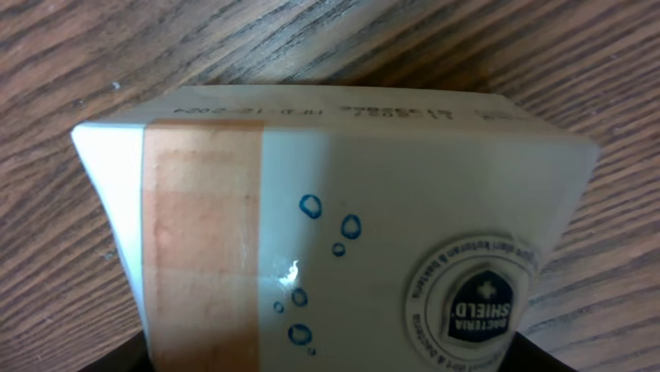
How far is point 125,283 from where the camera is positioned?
11.4cm

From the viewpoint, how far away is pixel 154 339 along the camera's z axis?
0.061 meters

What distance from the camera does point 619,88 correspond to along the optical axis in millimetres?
78

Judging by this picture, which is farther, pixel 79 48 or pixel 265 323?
pixel 79 48

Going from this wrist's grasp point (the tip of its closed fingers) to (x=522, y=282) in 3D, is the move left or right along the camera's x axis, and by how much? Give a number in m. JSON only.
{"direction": "right", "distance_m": 0.033}

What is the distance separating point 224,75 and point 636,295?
0.132m

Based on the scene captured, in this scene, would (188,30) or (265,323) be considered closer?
(265,323)

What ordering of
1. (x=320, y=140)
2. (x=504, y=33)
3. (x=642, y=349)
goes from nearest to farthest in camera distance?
(x=320, y=140)
(x=504, y=33)
(x=642, y=349)

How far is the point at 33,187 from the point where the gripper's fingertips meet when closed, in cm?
9.7

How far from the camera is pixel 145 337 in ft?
0.201

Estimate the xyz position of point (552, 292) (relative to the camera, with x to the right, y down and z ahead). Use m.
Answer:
(0.068, 0.033, 0.100)

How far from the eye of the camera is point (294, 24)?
0.259ft

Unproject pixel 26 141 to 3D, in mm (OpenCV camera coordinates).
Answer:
(-88, -13, 97)

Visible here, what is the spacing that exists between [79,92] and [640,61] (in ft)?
0.457

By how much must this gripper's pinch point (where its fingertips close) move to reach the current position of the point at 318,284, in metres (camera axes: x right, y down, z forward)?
(-0.001, -0.018, -0.039)

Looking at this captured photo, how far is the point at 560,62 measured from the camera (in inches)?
3.02

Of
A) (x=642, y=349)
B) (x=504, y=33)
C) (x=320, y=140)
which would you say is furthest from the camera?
(x=642, y=349)

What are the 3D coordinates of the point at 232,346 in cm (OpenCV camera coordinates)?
(-1.7, 2.9, 6.0)

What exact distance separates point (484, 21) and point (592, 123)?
0.037 meters

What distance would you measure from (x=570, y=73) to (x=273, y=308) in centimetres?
8.4

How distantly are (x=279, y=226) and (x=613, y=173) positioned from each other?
87 millimetres

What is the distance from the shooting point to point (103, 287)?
0.115 metres

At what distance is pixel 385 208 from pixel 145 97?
0.073 m

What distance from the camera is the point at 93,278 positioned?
0.376ft

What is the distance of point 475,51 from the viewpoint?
0.078 meters

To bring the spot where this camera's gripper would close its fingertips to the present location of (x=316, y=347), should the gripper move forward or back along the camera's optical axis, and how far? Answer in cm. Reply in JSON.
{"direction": "back", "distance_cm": 3.5}

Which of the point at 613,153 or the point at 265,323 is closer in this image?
the point at 265,323
